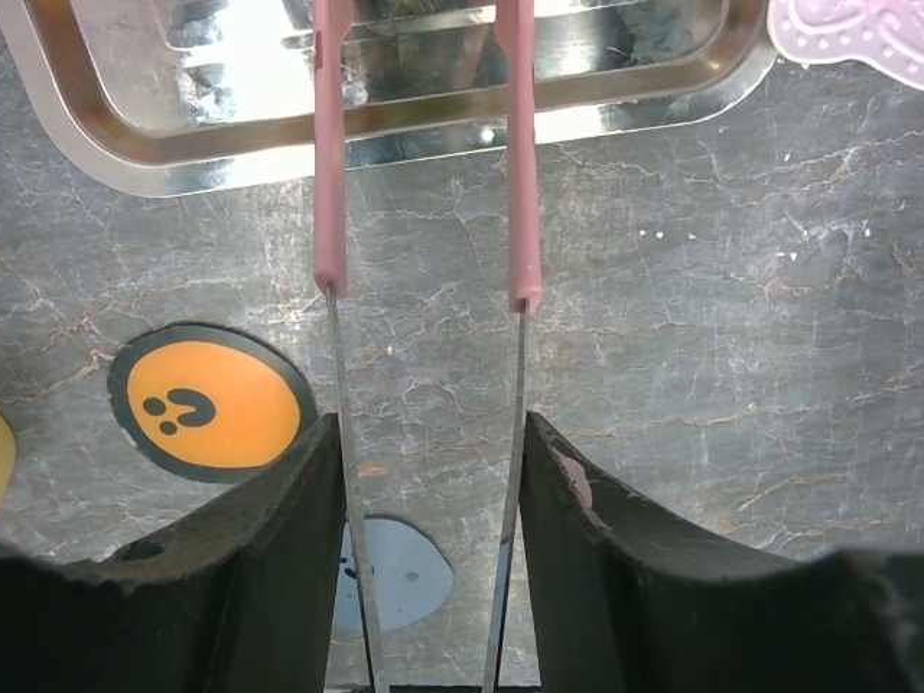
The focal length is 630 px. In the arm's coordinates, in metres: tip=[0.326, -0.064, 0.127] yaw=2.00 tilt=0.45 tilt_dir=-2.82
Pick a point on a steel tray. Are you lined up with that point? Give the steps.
Steel tray: pixel (168, 80)
Going straight down, the gripper lands at: (419, 272)
Offset right in the picture ≈ -0.086 m
Offset up in the picture ≈ 0.074 m
Picture right, in the arm's axes = (cos(yaw), sin(yaw)) = (cos(2.00), sin(2.00)) = (-0.416, 0.909)
Picture up, in the arm's axes = (-sin(yaw), cos(yaw)) = (-0.909, -0.416)
Move = offset right * picture right + offset up * picture up = -0.086 * (-0.416, 0.909) + 0.074 * (-0.909, -0.416) = (-0.031, -0.109) m
Goal = tip + move = (0.326, -0.064) + (-0.031, -0.109) = (0.295, -0.173) m
Distance to move = sqrt((-0.031)^2 + (-0.109)^2) = 0.113 m
Lined up (within 0.02 m)? 0.113 >= 0.02, so no
